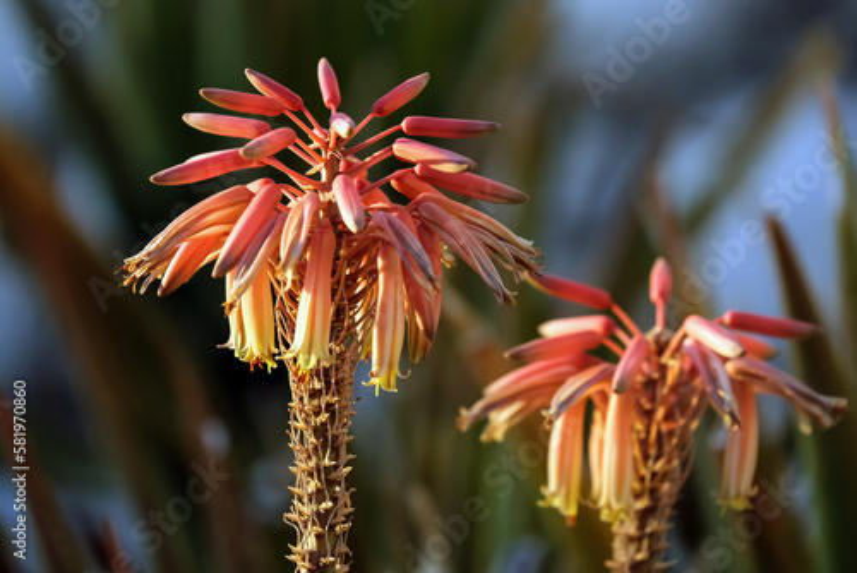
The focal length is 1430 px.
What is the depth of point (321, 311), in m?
0.288
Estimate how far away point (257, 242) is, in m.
0.288
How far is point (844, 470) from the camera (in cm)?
45.2
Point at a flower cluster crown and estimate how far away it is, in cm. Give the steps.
Location: (333, 227)
Edge pixels: (131, 258), (535, 251)
Size in the image = √((535 - 131)² + (258 - 251)²) = 404 px
Actual size ≈ 8.5 cm
Distance from the camera = focal length · actual size / size in the image = 1430 · 8.5 / 404 = 30.1 cm
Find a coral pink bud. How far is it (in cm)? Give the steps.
Location: (470, 186)
Edge pixels: (417, 172), (528, 198)
Size in the image = √((528 - 417)² + (198 - 172)²) = 114 px
Actual size ≈ 2.5 cm
Distance from the camera = focal length · actual size / size in the image = 1430 · 2.5 / 114 = 31.4 cm
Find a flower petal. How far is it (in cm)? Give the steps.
Location: (388, 319)
Edge pixels: (384, 388), (391, 246)
Size in the image = √((391 - 384)² + (388 - 246)²) = 142 px
Actual size ≈ 2.9 cm
Distance from the camera = focal length · actual size / size in the image = 1430 · 2.9 / 142 = 29.2 cm
